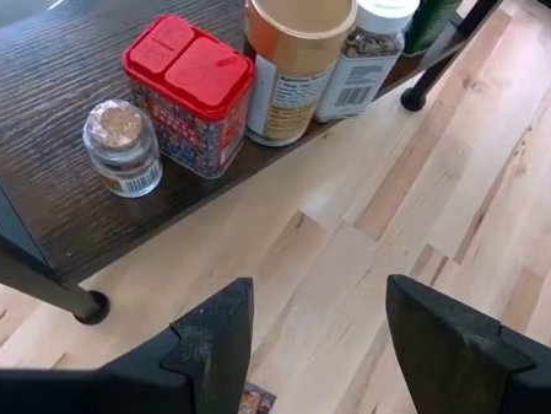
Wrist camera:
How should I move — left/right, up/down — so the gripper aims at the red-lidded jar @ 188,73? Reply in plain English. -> To aim the arm at the red-lidded jar @ 188,73, jog it 0.059 m to the left and 0.059 m up.
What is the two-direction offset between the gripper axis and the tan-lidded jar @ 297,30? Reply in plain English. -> Aligning the claw with the tan-lidded jar @ 297,30 in the gripper's own frame takes 0.002 m to the left and 0.079 m up.
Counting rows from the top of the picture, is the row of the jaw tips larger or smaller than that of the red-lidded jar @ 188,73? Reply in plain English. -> The row number is larger for the jaw tips.
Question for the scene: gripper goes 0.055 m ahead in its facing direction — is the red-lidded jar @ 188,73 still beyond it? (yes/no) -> Yes
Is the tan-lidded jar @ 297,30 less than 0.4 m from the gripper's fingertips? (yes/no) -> Yes
